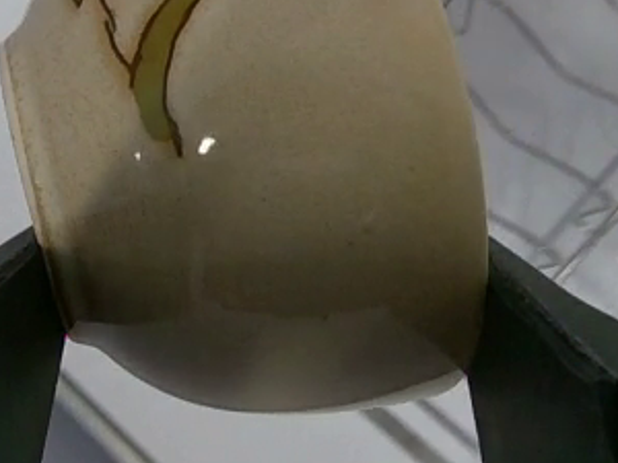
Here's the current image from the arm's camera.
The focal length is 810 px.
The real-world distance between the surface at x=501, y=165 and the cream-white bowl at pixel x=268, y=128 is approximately 26.8 cm.
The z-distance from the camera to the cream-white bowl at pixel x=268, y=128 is 10.8 cm.
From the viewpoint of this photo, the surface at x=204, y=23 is 10.8 cm away.
